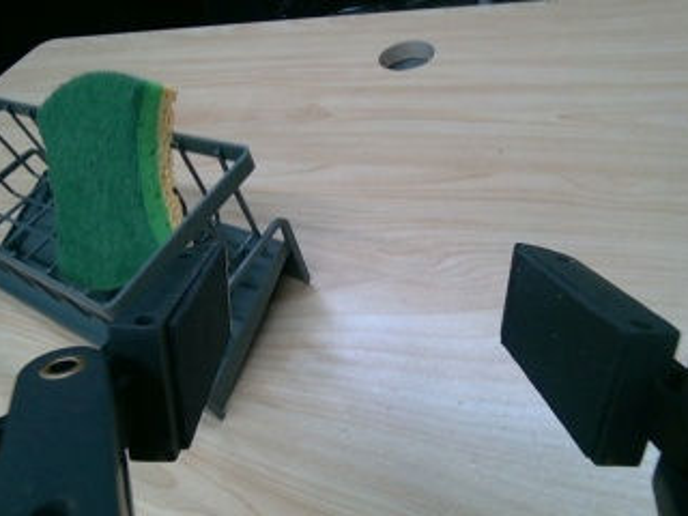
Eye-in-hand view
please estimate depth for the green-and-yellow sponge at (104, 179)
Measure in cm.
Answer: approx. 21 centimetres
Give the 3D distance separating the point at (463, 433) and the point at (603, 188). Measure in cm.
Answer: approx. 17 centimetres
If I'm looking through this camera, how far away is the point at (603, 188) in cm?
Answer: approx. 28 centimetres
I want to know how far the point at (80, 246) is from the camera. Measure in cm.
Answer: approx. 22 centimetres
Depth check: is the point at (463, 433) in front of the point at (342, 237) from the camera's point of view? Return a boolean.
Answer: true
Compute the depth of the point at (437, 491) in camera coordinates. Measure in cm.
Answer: approx. 20 centimetres
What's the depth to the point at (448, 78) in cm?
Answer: approx. 38 centimetres
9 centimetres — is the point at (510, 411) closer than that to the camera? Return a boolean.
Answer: false
